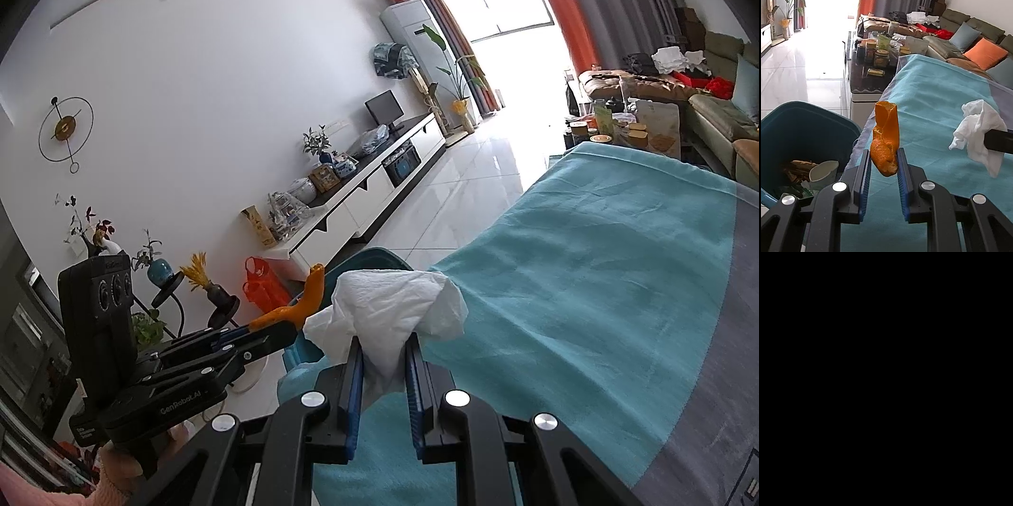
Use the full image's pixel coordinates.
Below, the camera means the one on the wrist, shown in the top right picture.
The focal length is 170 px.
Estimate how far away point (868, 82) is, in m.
0.931
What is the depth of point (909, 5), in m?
3.218
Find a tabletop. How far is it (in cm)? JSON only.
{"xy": [936, 104], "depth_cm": 27.1}
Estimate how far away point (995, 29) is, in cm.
173.5
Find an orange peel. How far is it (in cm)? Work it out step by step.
Position in the image: (886, 137)
Endpoints: (882, 175), (887, 101)
Size in pixels = √((887 − 882)² + (175 − 101)²) = 74 px
Actual size ≈ 5.4 cm
Depth = focal length × actual size / size in pixels = 170 × 5.4 / 74 = 12.4 cm
